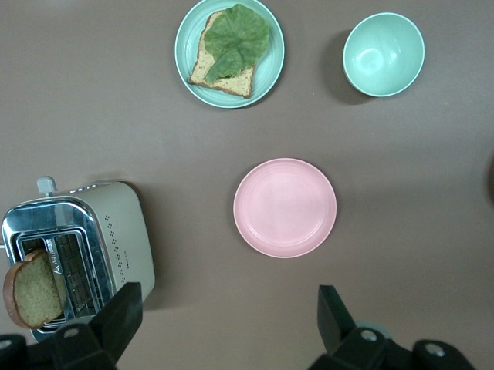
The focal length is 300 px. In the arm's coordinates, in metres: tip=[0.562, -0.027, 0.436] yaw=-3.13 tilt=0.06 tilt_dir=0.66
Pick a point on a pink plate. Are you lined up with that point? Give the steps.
Pink plate: pixel (285, 200)
Spot straight below the gripper: (254, 192)
Offset right in the picture: about 0.063 m
Offset up in the picture: about -0.016 m
Picture right, in the arm's axes = (cos(yaw), sin(yaw)) = (cos(-3.13), sin(-3.13)) = (-1.000, -0.012)
Picture up, in the arm's axes = (-sin(yaw), cos(yaw)) = (0.012, -1.000)
Move = offset right * picture right + offset up * picture up = 0.063 * (-1.000, -0.012) + (-0.016) * (0.012, -1.000) = (-0.063, 0.015) m
Goal = tip + move = (0.562, -0.027) + (-0.063, 0.015) = (0.499, -0.012) m
Distance to move = sqrt((-0.063)^2 + 0.015^2) = 0.065 m
Lined up (within 0.02 m)? 0.065 >= 0.02, so no
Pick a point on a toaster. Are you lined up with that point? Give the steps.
Toaster: pixel (89, 227)
Spot straight below the gripper: (254, 192)
Offset right in the picture: about -0.238 m
Offset up in the picture: about -0.025 m
Picture right, in the arm's axes = (cos(yaw), sin(yaw)) = (cos(-3.13), sin(-3.13)) = (-1.000, -0.012)
Picture up, in the arm's axes = (-sin(yaw), cos(yaw)) = (0.012, -1.000)
Move = offset right * picture right + offset up * picture up = -0.238 * (-1.000, -0.012) + (-0.025) * (0.012, -1.000) = (0.238, 0.028) m
Goal = tip + move = (0.562, -0.027) + (0.238, 0.028) = (0.800, 0.001) m
Distance to move = sqrt(0.238^2 + 0.028^2) = 0.240 m
Lined up (within 0.02 m)? 0.240 >= 0.02, so no
